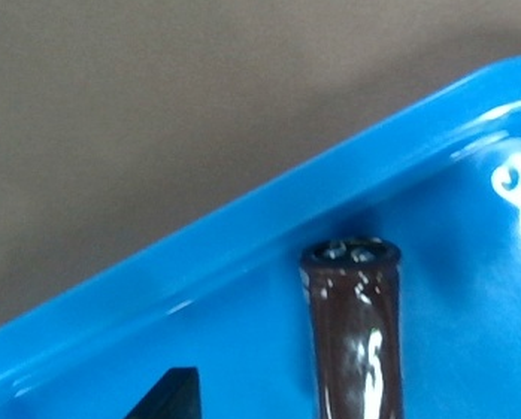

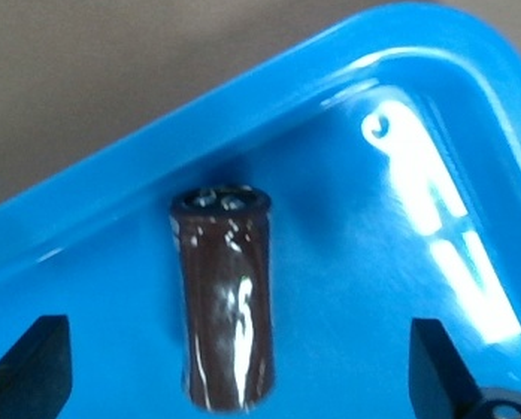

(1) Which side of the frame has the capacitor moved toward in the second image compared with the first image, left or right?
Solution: left
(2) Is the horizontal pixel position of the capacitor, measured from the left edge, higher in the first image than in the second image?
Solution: yes
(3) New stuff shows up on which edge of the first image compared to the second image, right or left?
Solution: left
